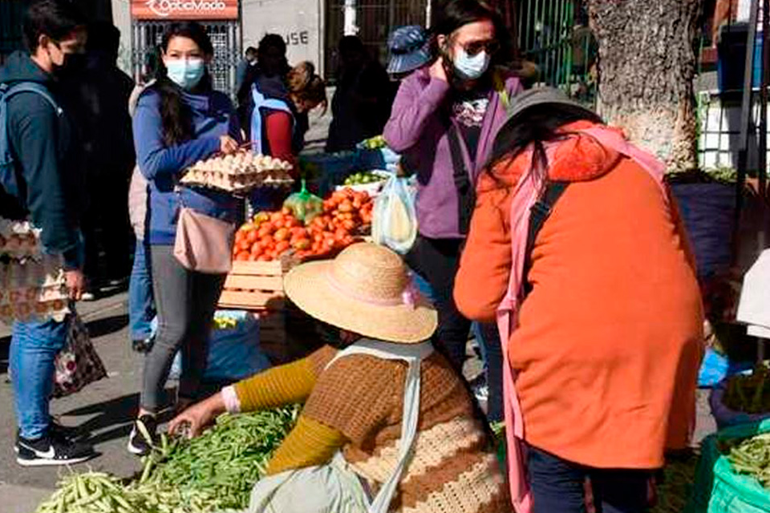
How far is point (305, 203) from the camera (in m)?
7.56
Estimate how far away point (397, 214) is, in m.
5.13
